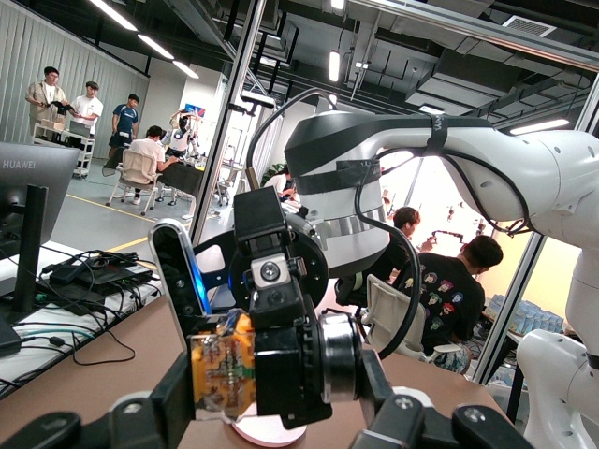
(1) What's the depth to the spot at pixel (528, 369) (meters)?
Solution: roughly 0.768 meters
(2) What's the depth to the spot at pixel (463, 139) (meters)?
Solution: roughly 0.416 meters
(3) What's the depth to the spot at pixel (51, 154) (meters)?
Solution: roughly 0.958 meters
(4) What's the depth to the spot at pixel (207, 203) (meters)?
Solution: roughly 1.281 meters
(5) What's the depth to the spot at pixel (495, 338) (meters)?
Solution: roughly 1.505 meters
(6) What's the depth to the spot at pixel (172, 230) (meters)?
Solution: roughly 0.217 meters
